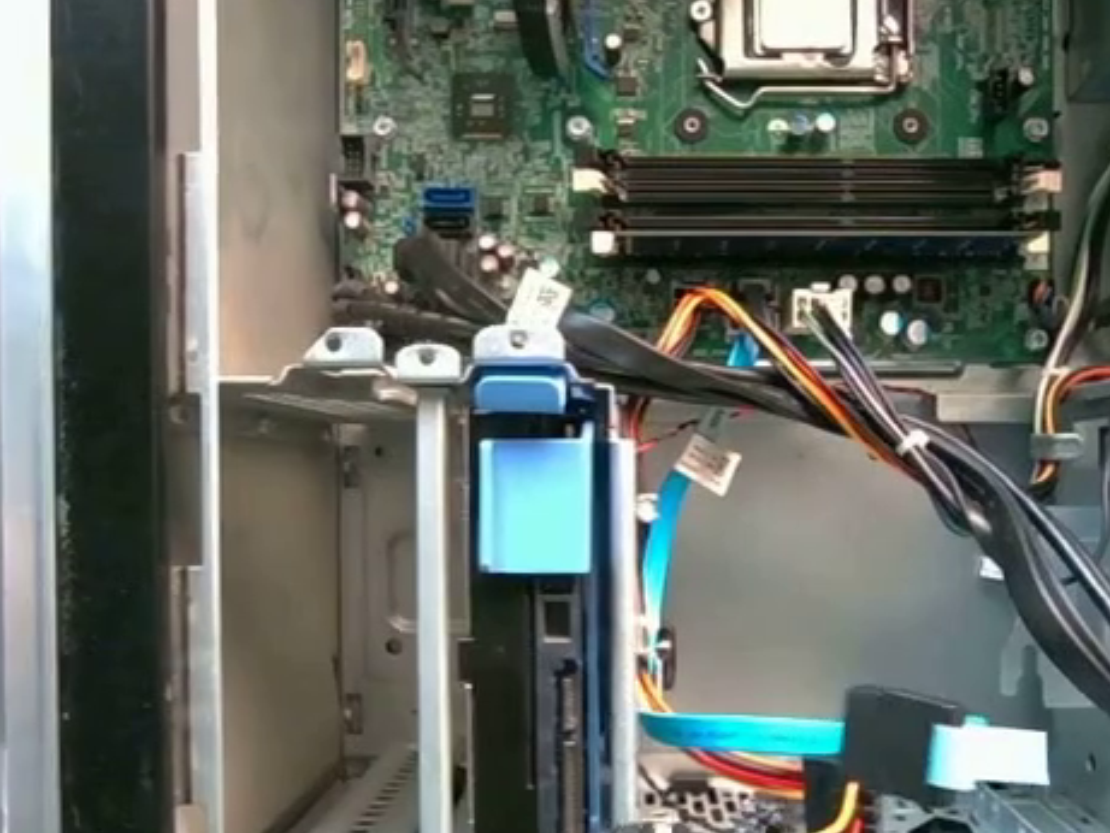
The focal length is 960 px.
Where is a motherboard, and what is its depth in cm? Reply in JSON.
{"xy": [786, 107], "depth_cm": 32.5}
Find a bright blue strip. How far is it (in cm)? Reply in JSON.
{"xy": [699, 733], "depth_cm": 22.9}
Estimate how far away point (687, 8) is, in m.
0.325
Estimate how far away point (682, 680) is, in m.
0.347
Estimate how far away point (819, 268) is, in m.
0.322
